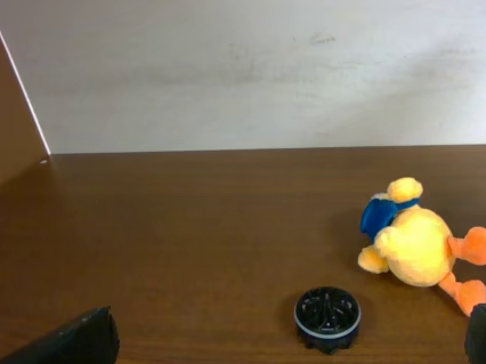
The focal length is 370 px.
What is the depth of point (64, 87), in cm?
61.7
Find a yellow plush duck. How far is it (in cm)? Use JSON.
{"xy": [415, 249], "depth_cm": 30.5}
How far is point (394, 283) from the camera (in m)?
0.34
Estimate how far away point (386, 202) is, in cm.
34.4
